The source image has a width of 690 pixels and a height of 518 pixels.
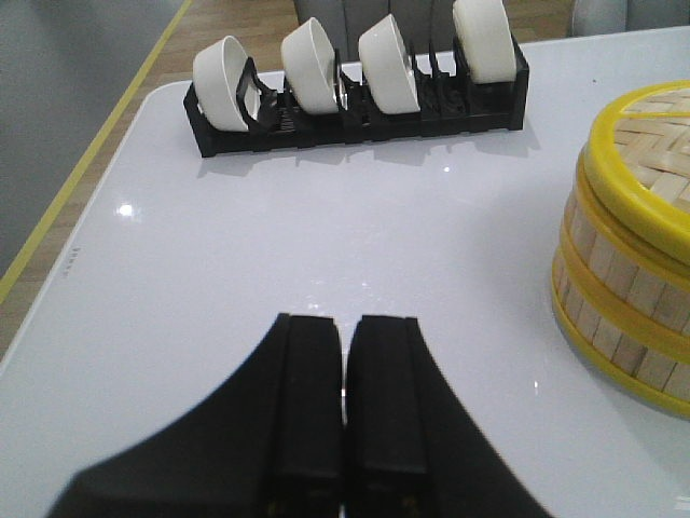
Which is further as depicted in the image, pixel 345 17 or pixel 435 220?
pixel 345 17

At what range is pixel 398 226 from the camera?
545 millimetres

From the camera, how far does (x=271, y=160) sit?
658mm

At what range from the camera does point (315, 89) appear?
62.5cm

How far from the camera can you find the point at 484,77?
62.0cm

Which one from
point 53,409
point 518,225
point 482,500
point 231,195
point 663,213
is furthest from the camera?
point 231,195

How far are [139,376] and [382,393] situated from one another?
408 mm

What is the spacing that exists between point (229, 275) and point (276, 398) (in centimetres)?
44.5

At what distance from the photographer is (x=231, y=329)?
468 mm

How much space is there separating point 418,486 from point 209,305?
1.448 feet

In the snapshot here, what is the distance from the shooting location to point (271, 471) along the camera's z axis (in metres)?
0.073

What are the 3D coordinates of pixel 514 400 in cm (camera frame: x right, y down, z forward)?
(12.5, 12.2, 39.3)

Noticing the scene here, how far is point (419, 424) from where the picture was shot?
0.272 feet

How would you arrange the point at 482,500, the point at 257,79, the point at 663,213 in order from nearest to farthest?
the point at 482,500, the point at 663,213, the point at 257,79

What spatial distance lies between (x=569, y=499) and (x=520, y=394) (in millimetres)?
76

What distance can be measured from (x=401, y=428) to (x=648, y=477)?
13.67 inches

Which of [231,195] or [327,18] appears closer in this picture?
[231,195]

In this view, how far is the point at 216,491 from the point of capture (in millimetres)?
64

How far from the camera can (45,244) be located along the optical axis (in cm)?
185.2

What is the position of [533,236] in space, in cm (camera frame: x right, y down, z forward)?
(18.1, 0.2, 51.3)

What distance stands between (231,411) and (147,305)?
45.6 centimetres

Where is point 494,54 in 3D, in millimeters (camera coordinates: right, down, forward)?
(166, -202, 594)

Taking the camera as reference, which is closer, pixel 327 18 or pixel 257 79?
pixel 257 79
